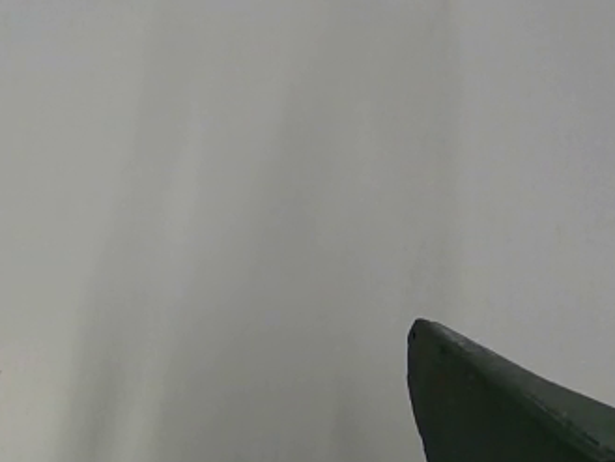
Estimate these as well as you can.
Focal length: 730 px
<question>Which is nearest the camera out of pixel (49, 389) and pixel (212, 158)?
(A) pixel (49, 389) (B) pixel (212, 158)</question>
<answer>A</answer>
<question>distance camera pixel (197, 92)
(A) 76.4 cm (B) 17.9 cm (C) 36.9 cm (D) 157.9 cm</question>
<answer>C</answer>
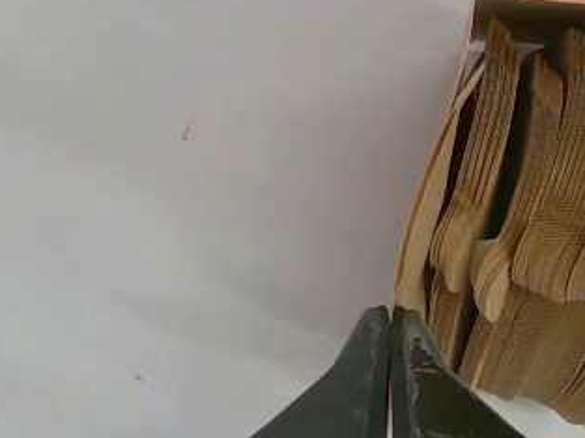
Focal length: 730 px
<question>Which is nearest the camera out of pixel (582, 274) and pixel (184, 373)?
(A) pixel (582, 274) (B) pixel (184, 373)</question>
<answer>A</answer>
<question>distance camera pixel (255, 145)
(A) 19.6 cm (B) 28.9 cm (C) 42.6 cm (D) 13.3 cm</question>
<answer>B</answer>
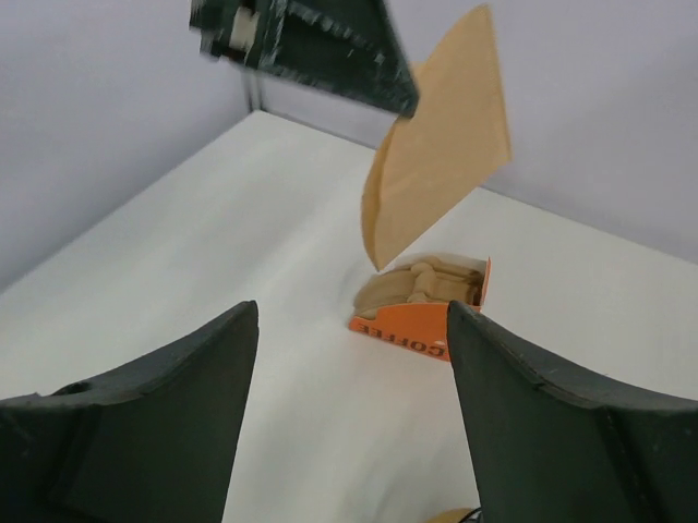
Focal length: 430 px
<question>Which is nearest the camera out of pixel (273, 491) and pixel (512, 235)?
(A) pixel (512, 235) (B) pixel (273, 491)</question>
<answer>B</answer>
<question>distance camera pixel (140, 400)
(A) 33.5 cm (B) 15.3 cm (C) 7.0 cm (D) 73.3 cm</question>
<answer>C</answer>
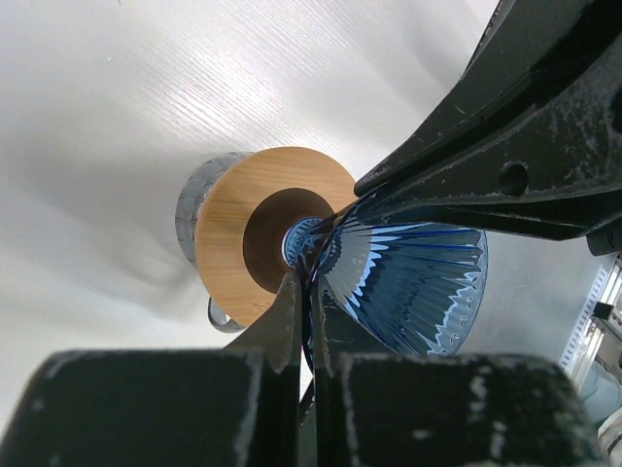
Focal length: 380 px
<question>Which is nearest the camera out of pixel (434, 37) and pixel (239, 280)?
(A) pixel (239, 280) (B) pixel (434, 37)</question>
<answer>A</answer>
<question>distance camera pixel (170, 204)
(A) 30.0 cm (B) 3.2 cm (C) 6.7 cm (D) 14.2 cm</question>
<answer>A</answer>
